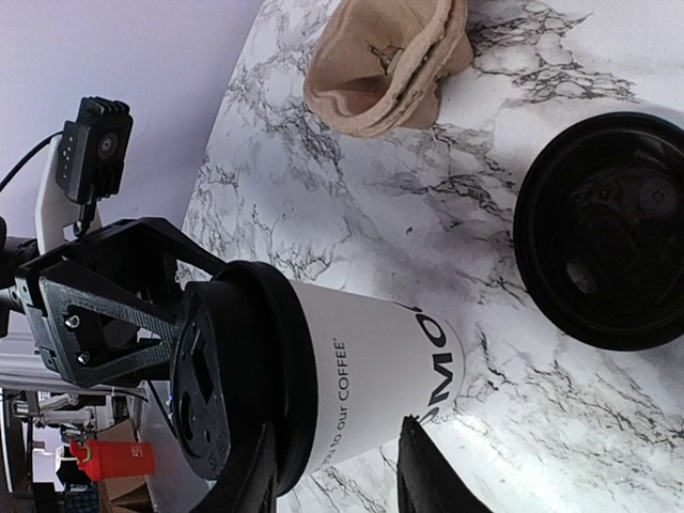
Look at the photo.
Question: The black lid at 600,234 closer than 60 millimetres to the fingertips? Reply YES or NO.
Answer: NO

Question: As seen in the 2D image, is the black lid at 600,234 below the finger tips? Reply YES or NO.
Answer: NO

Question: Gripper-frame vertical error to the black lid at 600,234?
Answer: up: 40 millimetres

